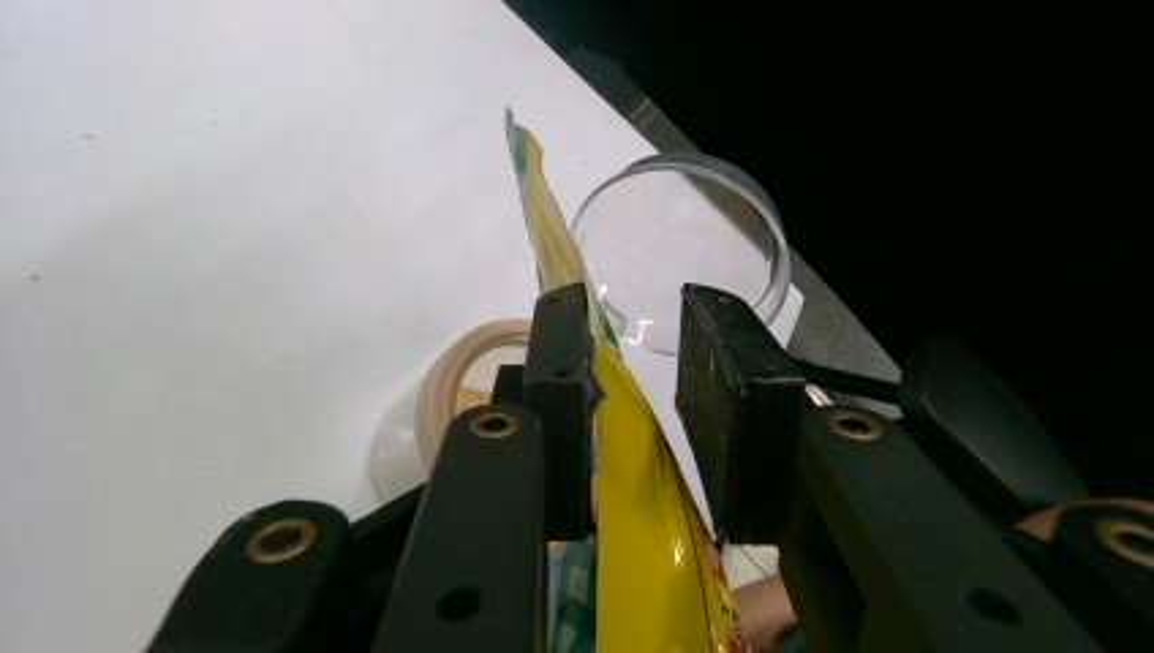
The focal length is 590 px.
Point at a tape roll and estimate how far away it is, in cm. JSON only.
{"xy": [499, 333], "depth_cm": 22.6}
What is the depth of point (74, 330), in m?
0.234
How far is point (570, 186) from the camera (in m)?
0.402
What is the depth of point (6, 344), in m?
0.222
